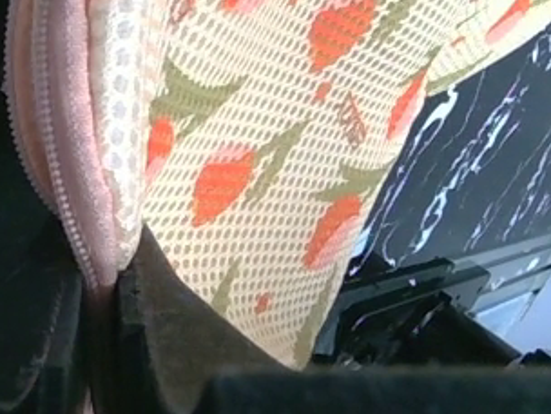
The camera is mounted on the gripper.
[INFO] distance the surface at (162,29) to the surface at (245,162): 65 mm.
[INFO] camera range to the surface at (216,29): 138 mm.
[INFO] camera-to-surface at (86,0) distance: 101 mm.
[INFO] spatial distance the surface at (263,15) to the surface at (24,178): 83 mm.
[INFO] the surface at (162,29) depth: 112 mm.
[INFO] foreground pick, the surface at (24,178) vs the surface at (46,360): The surface at (46,360).
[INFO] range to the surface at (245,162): 174 mm.
